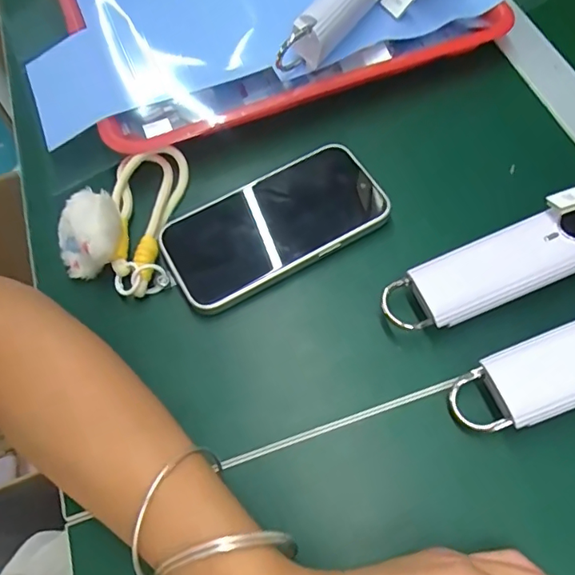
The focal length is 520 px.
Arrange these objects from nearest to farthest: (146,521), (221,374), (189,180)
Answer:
(146,521) → (221,374) → (189,180)

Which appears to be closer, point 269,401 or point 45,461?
point 45,461

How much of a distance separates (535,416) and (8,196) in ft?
2.24

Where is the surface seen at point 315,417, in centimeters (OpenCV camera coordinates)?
(1.6, 7.5, 30.0)

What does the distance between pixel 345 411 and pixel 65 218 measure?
0.21 meters

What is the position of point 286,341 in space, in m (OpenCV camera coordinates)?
(-0.001, 0.034, 0.325)

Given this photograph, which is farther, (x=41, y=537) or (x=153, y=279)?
(x=41, y=537)

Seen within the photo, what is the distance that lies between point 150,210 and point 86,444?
0.17 m

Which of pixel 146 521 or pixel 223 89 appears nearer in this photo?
pixel 146 521

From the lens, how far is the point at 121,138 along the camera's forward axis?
0.35 meters

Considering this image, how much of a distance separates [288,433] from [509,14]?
365mm

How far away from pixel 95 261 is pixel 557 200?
0.28 meters

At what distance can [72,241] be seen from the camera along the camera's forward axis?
12.76 inches

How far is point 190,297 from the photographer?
12.91 inches

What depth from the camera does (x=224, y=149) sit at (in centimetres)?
38.0

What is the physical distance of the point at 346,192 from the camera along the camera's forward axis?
0.35 m

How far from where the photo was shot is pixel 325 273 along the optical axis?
1.140 feet

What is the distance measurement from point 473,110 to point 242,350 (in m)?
0.25

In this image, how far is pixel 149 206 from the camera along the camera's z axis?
1.176ft

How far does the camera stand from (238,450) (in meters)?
0.29

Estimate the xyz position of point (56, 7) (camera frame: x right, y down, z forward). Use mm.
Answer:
(-186, -225, 418)

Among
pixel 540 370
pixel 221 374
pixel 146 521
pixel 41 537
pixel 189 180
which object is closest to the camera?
pixel 146 521

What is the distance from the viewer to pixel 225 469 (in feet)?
0.94
